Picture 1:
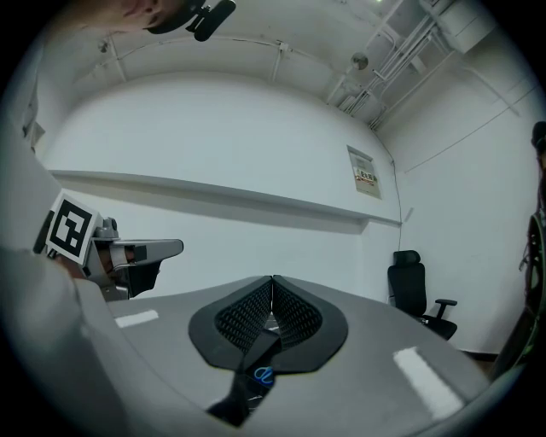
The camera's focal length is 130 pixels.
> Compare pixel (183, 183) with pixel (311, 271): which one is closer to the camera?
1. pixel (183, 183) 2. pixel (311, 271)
1.
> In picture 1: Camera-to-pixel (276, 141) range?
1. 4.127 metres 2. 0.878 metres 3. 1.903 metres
2.
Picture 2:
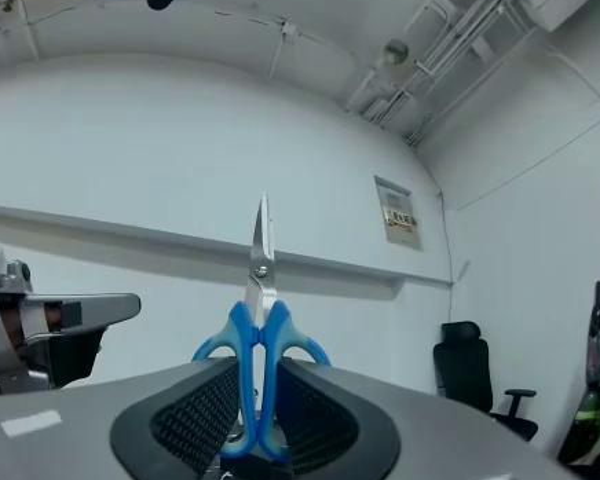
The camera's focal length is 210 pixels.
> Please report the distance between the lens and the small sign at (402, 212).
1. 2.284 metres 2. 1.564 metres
2.
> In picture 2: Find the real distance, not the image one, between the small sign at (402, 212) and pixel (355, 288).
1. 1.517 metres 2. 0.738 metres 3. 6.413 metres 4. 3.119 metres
2.
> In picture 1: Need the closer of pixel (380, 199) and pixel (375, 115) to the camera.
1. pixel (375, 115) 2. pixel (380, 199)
2.
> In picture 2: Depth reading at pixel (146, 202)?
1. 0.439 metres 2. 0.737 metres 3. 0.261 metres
2.
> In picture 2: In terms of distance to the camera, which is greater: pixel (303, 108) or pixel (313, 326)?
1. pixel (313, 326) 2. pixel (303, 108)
2.
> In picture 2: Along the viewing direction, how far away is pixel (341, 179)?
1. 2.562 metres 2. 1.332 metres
2.
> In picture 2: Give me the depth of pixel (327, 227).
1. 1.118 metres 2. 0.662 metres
1.
